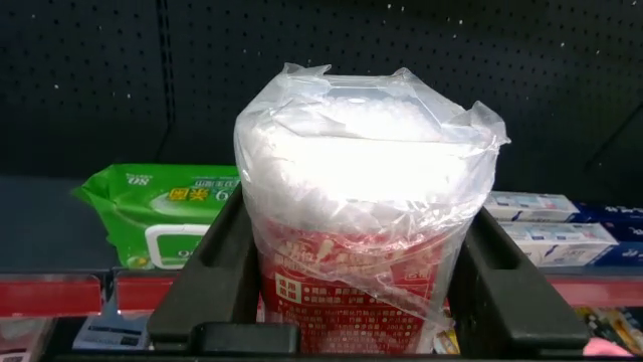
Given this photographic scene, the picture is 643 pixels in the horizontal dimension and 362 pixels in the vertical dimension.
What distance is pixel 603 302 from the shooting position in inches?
17.10

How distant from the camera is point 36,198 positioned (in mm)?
348

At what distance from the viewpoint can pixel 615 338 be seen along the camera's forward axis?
840mm

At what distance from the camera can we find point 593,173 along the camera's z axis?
0.710 m
